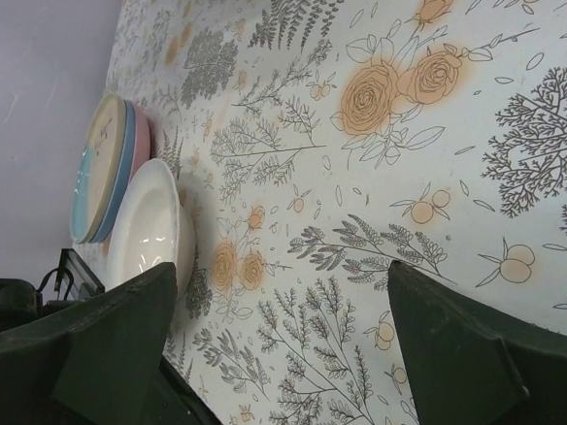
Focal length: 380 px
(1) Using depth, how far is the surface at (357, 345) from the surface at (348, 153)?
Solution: 10.6 centimetres.
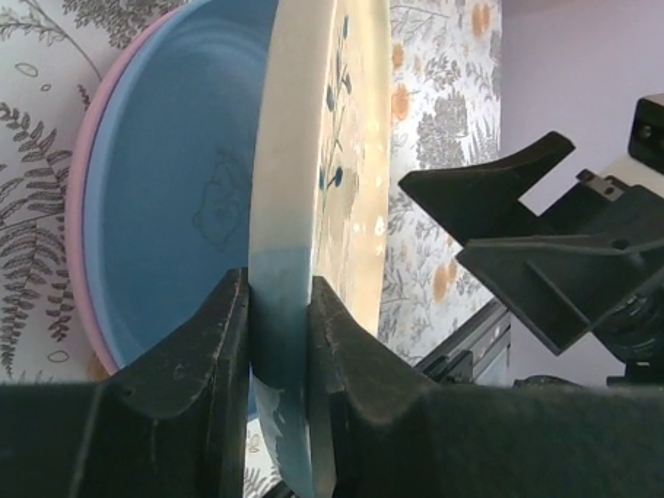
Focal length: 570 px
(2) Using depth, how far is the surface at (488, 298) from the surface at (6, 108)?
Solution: 67.3 centimetres.
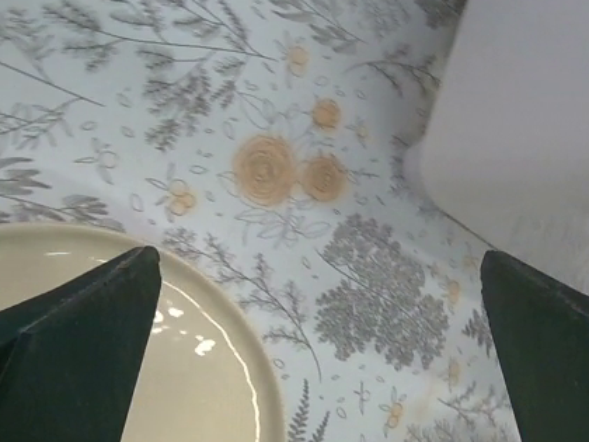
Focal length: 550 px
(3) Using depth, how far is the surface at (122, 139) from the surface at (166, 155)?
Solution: 2.2 centimetres.
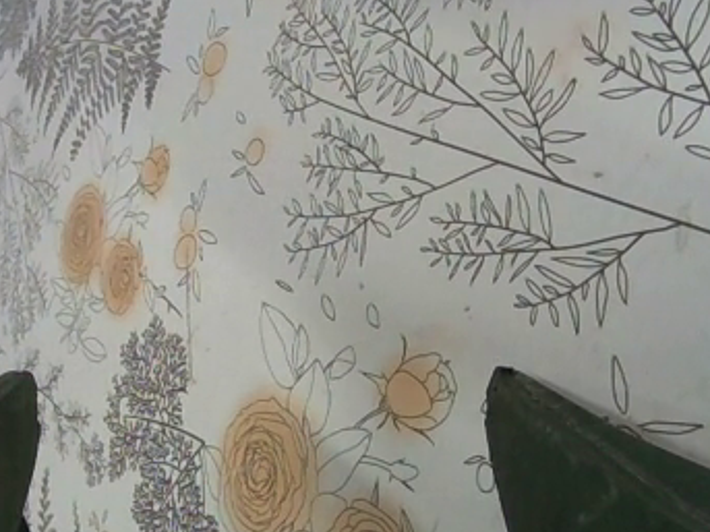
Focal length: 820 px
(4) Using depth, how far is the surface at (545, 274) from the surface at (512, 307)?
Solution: 0.9 centimetres.
